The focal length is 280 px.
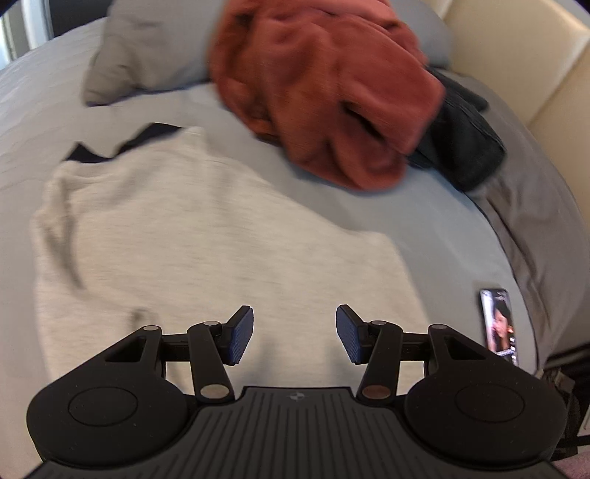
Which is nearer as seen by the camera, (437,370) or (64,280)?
(437,370)

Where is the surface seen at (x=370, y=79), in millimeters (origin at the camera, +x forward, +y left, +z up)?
(251, -79, 180)

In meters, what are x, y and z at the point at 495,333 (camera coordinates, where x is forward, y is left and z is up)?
(0.297, -0.276, -0.122)

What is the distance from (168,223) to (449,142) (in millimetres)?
403

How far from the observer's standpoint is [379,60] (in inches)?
9.63

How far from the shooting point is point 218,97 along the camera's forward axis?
42.4 cm

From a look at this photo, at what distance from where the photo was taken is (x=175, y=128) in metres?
0.335

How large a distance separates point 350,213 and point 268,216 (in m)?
0.113

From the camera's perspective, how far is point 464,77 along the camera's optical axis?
1.735 ft

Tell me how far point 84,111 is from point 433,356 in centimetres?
60.8

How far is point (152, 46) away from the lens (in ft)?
1.235

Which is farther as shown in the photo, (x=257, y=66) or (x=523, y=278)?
(x=523, y=278)

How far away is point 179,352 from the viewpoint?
0.092m

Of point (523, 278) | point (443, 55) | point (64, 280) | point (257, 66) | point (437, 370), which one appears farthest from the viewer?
point (443, 55)

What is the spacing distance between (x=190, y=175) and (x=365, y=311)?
9.98 inches

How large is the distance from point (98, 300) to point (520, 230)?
63.1 cm

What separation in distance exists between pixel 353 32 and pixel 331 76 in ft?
0.244

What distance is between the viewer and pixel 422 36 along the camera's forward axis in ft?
1.659

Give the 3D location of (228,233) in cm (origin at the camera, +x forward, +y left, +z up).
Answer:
(28.6, 7.3, 1.3)

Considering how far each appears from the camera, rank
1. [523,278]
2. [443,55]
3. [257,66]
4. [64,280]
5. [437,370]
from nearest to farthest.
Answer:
[437,370], [64,280], [257,66], [523,278], [443,55]

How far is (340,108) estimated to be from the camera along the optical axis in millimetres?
277

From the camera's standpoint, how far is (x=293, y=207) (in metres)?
0.303

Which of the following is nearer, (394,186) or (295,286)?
(295,286)
